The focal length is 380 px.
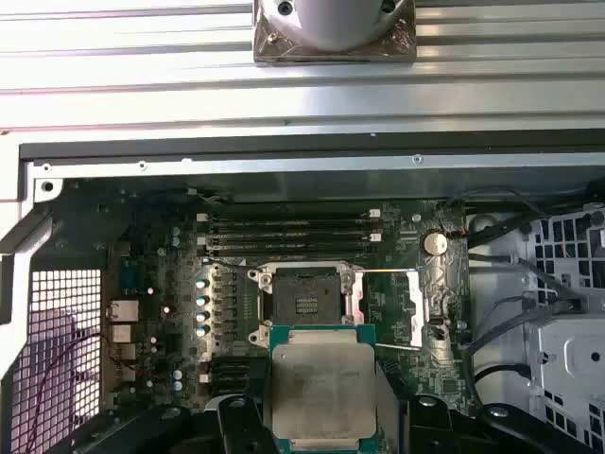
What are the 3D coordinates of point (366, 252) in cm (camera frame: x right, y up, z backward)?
(5.8, -1.8, -33.0)

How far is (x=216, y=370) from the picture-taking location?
0.32m

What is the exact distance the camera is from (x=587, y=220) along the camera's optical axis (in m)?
0.27

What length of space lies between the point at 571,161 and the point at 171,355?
31.9 cm

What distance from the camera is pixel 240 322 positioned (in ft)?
1.08

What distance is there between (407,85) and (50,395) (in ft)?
1.26

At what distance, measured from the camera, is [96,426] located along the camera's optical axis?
10.93 inches

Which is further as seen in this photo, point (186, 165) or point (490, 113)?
point (490, 113)

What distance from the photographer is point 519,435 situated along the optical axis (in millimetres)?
96

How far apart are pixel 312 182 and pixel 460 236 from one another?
153 mm

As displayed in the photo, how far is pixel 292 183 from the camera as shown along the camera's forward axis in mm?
269

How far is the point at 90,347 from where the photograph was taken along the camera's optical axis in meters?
0.28

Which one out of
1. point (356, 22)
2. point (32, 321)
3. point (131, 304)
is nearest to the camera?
point (32, 321)

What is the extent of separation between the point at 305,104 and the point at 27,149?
0.24 m

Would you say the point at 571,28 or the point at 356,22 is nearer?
the point at 356,22

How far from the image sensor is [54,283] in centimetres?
24.5

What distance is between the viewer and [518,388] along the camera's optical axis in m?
0.33

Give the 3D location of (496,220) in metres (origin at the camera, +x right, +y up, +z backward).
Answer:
(0.182, 0.010, -0.346)

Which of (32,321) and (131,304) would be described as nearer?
(32,321)

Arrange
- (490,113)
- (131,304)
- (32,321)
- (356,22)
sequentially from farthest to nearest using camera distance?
(490,113), (356,22), (131,304), (32,321)

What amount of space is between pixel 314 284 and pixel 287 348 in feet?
0.57

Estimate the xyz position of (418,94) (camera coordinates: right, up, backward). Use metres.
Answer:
(0.115, 0.134, -0.364)

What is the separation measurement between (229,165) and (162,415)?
0.12 m
